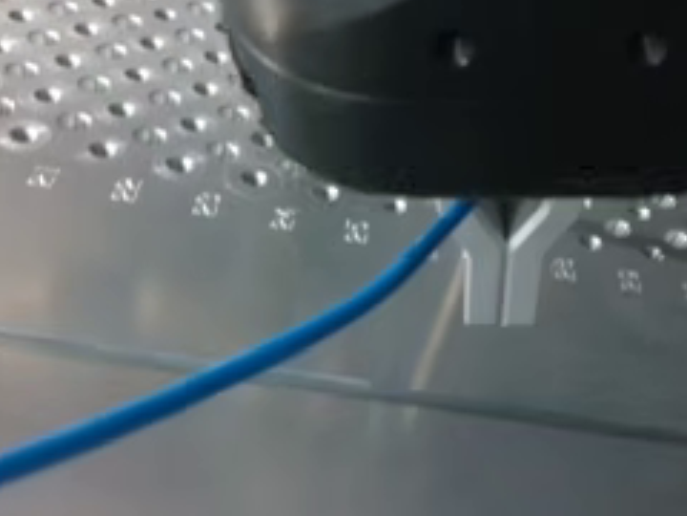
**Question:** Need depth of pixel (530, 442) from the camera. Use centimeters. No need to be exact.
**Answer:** 19

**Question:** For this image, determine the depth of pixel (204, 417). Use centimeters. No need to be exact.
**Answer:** 18

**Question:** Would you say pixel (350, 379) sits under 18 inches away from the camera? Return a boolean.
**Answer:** true

